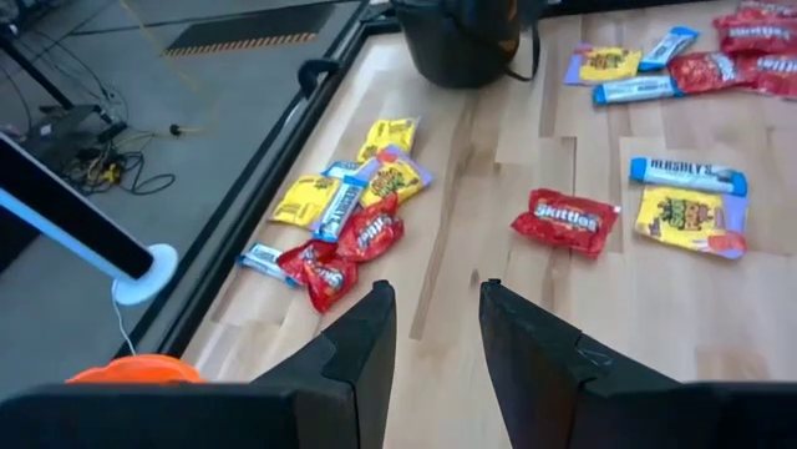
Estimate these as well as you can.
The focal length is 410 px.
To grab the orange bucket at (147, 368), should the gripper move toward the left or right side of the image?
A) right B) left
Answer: B) left
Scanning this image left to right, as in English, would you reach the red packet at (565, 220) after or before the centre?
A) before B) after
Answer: B) after
